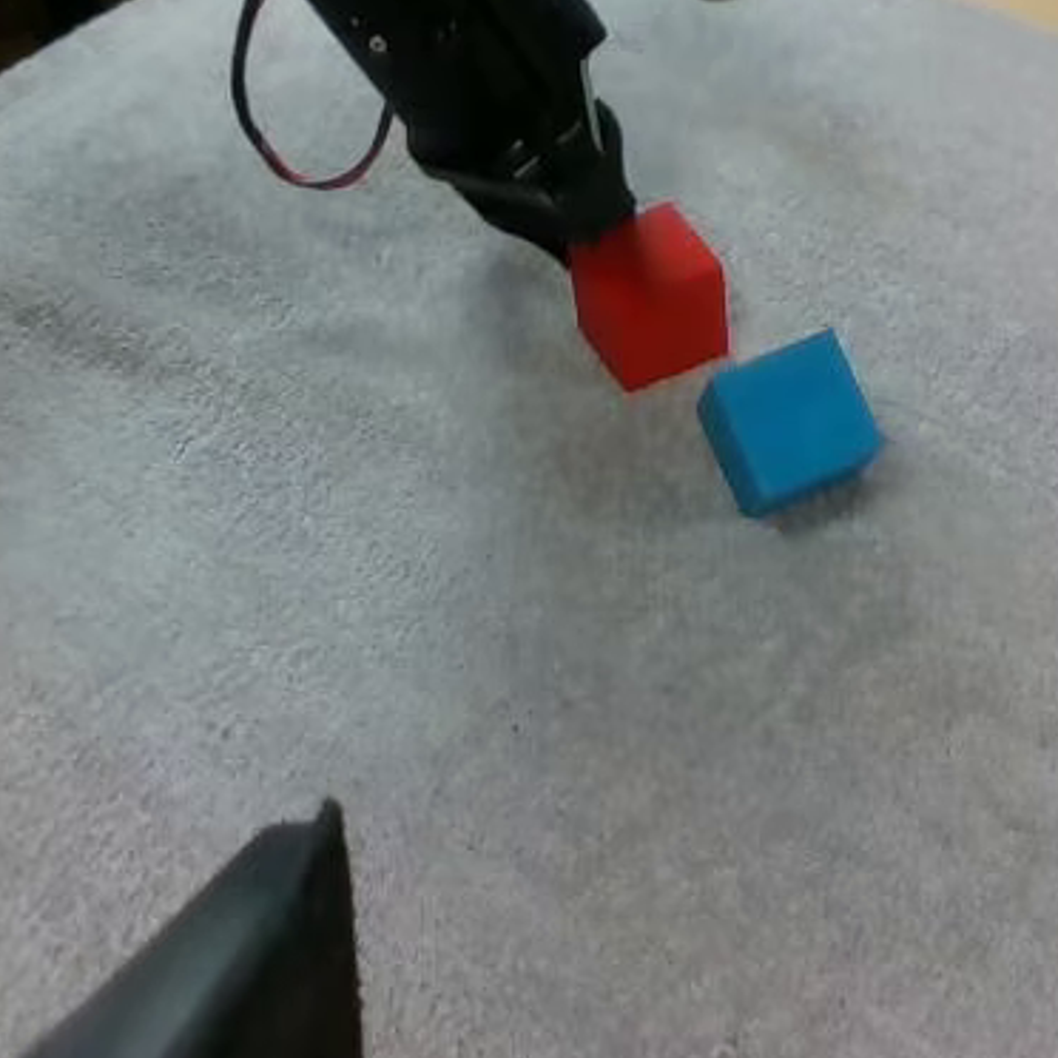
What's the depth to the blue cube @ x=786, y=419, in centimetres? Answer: 51.0 centimetres
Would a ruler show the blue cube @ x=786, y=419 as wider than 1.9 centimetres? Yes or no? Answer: yes
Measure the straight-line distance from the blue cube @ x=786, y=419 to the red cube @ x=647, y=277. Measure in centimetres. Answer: 6.1 centimetres
